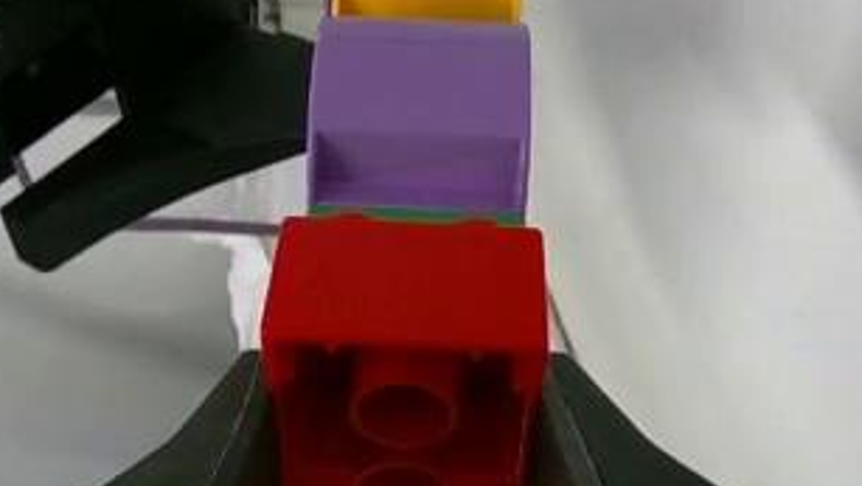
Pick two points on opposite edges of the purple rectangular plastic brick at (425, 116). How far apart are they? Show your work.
Real size: about 3.1 cm
Edge pixels: (311, 112), (530, 120)
Size in pixels = sqrt((530 - 311)^2 + (120 - 112)^2) = 219 px
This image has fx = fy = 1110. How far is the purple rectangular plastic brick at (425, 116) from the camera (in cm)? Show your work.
Depth = focal length * real size / size in pixels = 1110 * 3.1 / 219 = 15.7 cm
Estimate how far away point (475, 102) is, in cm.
15.6
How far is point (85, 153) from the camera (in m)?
0.299
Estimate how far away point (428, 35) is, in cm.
16.2
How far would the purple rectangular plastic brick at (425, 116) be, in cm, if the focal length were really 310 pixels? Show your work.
Depth = focal length * real size / size in pixels = 310 * 3.1 / 219 = 4.4 cm
